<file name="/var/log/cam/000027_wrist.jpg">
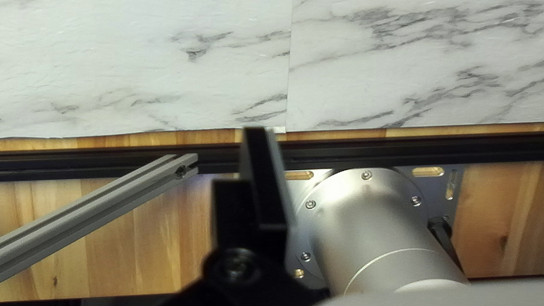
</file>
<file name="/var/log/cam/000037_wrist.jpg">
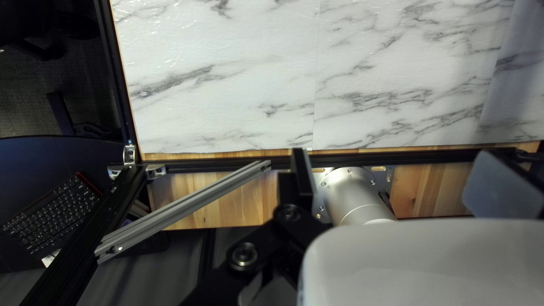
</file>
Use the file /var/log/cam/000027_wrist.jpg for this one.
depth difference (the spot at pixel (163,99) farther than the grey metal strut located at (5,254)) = 0.134 m
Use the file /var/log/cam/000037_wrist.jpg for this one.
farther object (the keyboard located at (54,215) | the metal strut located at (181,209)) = the keyboard
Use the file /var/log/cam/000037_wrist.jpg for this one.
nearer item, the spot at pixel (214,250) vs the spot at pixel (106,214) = the spot at pixel (106,214)
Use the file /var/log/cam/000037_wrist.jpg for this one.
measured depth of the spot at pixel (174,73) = 0.476 m
